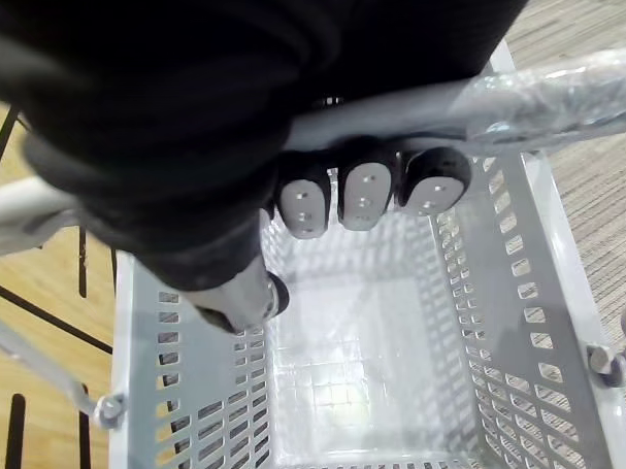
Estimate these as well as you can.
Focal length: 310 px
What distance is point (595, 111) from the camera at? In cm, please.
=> It's about 7.6cm away.
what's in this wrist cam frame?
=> A black and grey robot hand is over an empty-looking grey plastic basket with slotted sides, with a light wood-coloured surface to the left and a grey streaky surface to the right.
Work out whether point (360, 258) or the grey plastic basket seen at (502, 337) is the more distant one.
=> Point (360, 258) is the more distant one.
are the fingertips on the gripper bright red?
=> No, the fingertips are grey.
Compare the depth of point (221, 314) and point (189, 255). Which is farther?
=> Probably point (221, 314).
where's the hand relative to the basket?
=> The hand is above the basket, with its fingers over the opening.
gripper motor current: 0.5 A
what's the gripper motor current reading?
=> 0.5 A
